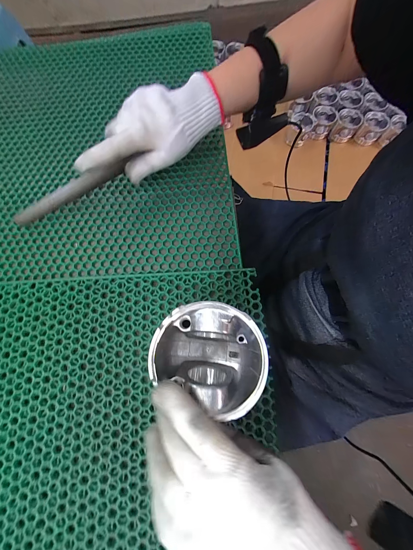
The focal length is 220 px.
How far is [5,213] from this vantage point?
30.7 cm

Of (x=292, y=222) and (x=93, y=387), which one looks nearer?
(x=93, y=387)

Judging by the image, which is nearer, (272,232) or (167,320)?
(167,320)

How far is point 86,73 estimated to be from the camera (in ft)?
1.203

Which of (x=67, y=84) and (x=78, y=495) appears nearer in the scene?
(x=78, y=495)

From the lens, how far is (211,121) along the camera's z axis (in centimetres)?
25.8

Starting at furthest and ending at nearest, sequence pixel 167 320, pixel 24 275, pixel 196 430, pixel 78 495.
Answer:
1. pixel 24 275
2. pixel 78 495
3. pixel 167 320
4. pixel 196 430

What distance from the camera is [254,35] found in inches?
9.82

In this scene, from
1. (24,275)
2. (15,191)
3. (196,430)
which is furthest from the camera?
(15,191)

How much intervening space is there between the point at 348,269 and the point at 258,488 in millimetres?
204

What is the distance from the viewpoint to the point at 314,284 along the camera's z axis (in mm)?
330

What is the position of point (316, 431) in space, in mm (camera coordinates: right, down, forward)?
(205, 293, 409)

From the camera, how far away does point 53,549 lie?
0.217 meters

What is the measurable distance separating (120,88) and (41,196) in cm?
22.3

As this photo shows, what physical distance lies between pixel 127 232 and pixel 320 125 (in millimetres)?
974

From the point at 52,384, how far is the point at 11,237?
0.205 metres

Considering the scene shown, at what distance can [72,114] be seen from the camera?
34.9 centimetres

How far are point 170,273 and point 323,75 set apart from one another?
0.307 m

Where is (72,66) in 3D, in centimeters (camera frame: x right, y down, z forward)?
(-22.6, -35.1, 36.9)

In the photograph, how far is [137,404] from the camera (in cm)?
24.7

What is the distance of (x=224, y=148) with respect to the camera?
33.1 centimetres

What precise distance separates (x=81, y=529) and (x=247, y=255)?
1.479 ft

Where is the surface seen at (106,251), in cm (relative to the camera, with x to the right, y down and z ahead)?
(-13.4, -3.2, 29.3)
